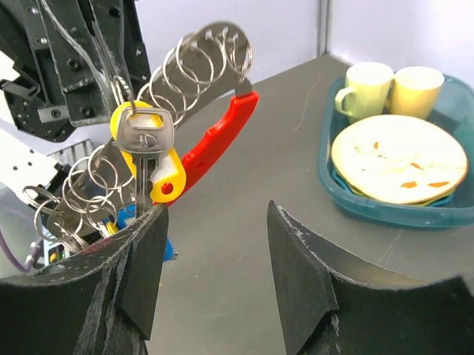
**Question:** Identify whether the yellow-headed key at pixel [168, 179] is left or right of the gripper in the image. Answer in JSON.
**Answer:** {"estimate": "left"}

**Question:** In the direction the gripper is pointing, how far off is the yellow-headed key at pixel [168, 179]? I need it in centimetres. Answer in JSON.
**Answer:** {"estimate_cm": 0.8}

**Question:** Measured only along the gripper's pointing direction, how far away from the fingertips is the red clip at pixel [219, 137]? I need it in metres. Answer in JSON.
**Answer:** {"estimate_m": 0.054}

